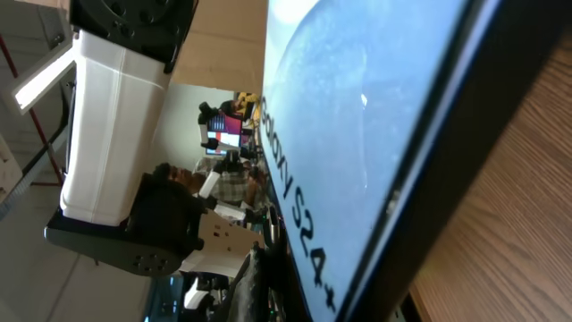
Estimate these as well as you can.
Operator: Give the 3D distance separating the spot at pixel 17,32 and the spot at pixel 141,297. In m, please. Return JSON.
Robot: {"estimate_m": 3.153}
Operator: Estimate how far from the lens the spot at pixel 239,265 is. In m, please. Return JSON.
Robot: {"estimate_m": 0.344}
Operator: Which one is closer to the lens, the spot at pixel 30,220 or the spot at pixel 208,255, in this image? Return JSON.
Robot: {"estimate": "spot at pixel 208,255"}
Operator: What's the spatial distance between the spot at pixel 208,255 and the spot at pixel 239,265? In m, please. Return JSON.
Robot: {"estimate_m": 0.046}
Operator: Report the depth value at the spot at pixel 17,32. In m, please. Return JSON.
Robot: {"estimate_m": 2.982}
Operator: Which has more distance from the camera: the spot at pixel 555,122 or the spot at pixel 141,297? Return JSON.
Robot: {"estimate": "spot at pixel 141,297"}
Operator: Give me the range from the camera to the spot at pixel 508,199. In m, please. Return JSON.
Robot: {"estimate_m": 0.307}
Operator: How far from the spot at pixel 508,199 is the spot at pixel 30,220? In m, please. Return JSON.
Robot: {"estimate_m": 4.360}
